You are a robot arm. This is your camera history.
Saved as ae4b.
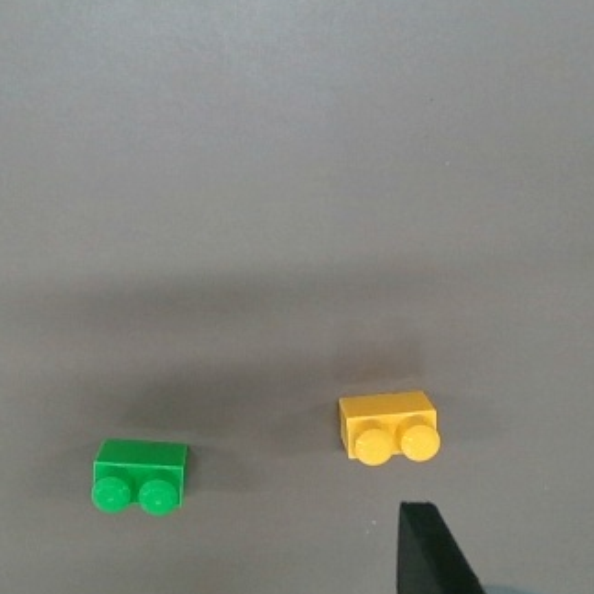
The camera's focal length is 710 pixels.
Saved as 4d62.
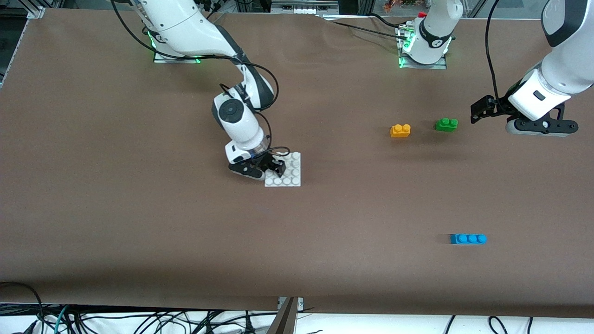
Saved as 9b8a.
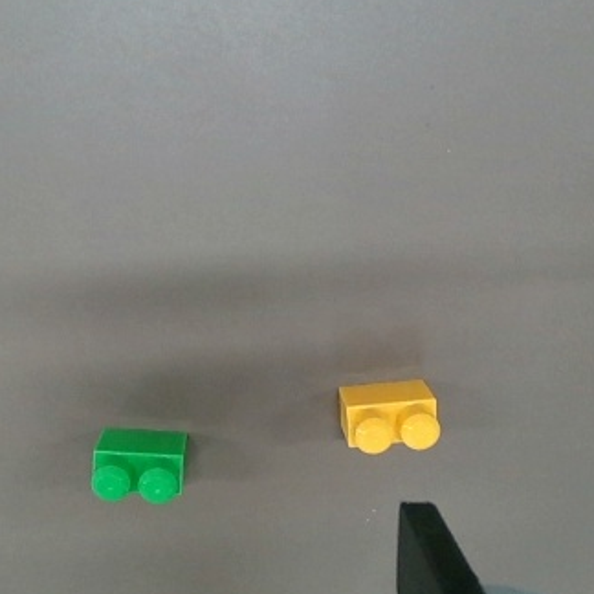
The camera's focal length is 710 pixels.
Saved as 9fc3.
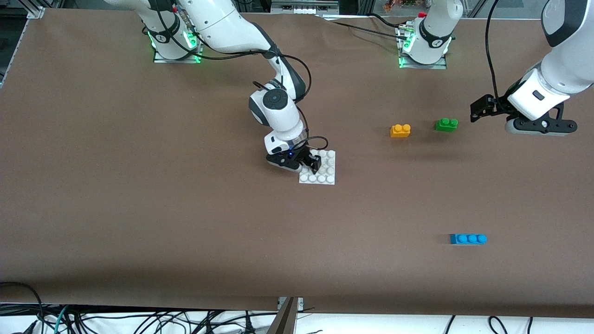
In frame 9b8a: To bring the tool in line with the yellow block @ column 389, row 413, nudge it right.
